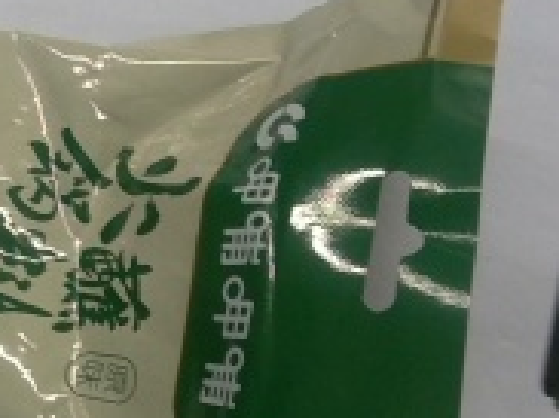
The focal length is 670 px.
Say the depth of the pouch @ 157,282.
13 cm.
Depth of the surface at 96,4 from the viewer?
19 cm.
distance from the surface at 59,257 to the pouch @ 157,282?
3 cm.
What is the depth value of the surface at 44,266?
14 cm.
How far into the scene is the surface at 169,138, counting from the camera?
15 cm.
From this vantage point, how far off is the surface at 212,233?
13 cm.
